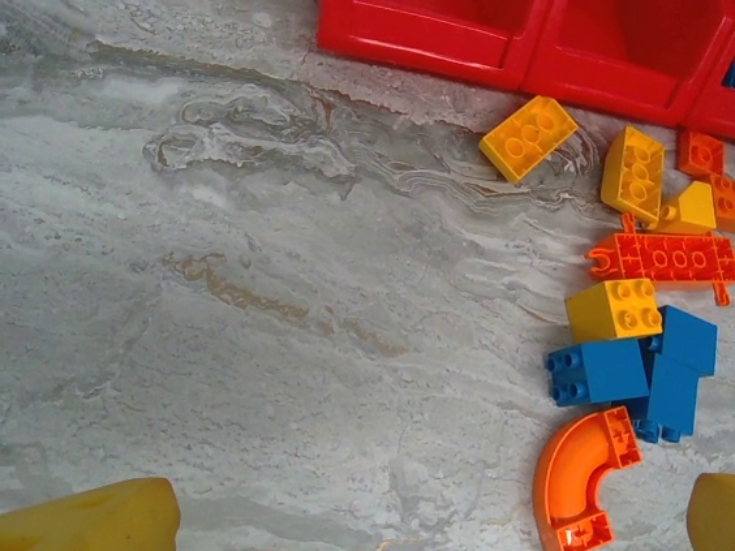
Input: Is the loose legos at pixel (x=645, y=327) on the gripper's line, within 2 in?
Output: no
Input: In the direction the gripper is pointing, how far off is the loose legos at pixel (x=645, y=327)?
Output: 7.0 in
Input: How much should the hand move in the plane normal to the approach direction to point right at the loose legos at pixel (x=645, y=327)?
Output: 4.6 in right, 2.1 in down
